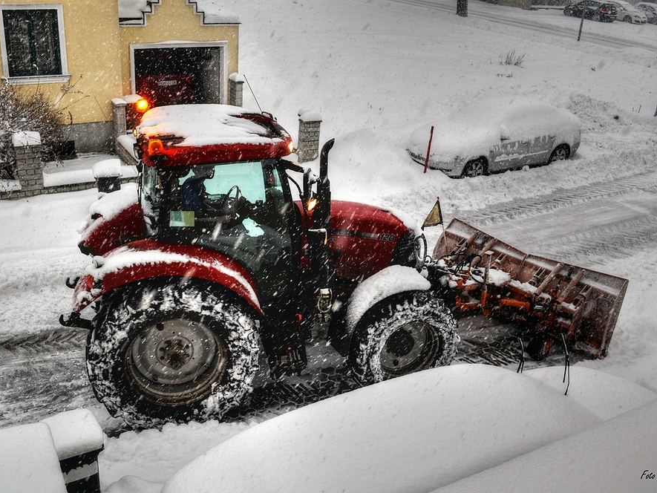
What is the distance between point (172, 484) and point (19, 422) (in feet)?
8.30

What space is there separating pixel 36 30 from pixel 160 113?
24.3ft

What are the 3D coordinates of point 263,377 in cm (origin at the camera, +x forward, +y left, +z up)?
(530, 61, -122)

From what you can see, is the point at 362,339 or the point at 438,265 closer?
the point at 362,339

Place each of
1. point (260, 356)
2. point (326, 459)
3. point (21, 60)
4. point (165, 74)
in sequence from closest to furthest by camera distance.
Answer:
1. point (326, 459)
2. point (260, 356)
3. point (21, 60)
4. point (165, 74)

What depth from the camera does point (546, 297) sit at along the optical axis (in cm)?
577

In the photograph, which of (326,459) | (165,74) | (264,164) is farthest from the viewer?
(165,74)

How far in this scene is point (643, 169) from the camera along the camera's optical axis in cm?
1317

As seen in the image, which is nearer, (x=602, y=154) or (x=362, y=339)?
(x=362, y=339)

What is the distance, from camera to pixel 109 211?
5.46m

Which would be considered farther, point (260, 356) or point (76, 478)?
point (260, 356)

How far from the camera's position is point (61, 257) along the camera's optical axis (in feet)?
23.7

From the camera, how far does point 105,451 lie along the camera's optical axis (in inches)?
170

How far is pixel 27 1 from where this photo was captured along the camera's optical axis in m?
10.3

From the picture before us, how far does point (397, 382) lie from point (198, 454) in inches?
73.5

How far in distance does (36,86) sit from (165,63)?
3.29 m

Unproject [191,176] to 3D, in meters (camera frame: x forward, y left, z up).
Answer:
(4.37, 1.06, 0.54)

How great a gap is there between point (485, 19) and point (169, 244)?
26567mm

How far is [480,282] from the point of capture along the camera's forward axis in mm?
5798

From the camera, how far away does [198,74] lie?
13693mm

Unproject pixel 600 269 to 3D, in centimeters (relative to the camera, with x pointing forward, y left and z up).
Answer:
(801, -383, -33)

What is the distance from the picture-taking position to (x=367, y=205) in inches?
223

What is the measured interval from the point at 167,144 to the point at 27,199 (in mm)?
5650
